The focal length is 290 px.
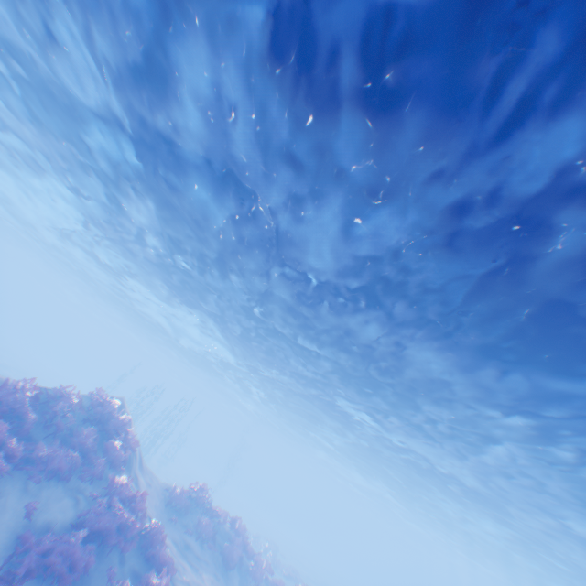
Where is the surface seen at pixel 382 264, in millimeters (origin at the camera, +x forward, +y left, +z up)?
(10039, -3059, 988)

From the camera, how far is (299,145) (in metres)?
8.33

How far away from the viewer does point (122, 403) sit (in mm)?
14953

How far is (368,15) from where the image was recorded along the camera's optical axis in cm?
555

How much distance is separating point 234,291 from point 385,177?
12325 mm

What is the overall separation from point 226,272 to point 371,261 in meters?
9.20

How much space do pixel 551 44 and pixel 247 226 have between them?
9929 mm

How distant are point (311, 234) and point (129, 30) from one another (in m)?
8.02

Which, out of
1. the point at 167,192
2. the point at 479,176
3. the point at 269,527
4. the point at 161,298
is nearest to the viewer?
the point at 479,176

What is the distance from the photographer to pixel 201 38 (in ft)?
24.8

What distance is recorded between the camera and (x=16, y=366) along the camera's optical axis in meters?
34.9

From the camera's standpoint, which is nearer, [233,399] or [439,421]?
[439,421]

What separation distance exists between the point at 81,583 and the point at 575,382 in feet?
53.7

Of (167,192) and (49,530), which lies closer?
(49,530)

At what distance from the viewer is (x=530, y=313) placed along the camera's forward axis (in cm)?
845

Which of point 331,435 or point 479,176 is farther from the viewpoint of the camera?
point 331,435

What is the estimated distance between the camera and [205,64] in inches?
316

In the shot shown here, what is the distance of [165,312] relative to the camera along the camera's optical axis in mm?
31531

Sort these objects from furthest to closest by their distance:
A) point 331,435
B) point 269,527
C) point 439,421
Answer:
point 269,527 > point 331,435 > point 439,421

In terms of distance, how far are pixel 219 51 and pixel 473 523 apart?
41476mm

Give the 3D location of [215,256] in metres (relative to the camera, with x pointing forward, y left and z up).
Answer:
(16.00, 4.22, 1.98)

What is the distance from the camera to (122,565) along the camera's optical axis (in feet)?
32.1

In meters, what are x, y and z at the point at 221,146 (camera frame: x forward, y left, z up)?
(9.92, 2.43, 4.95)
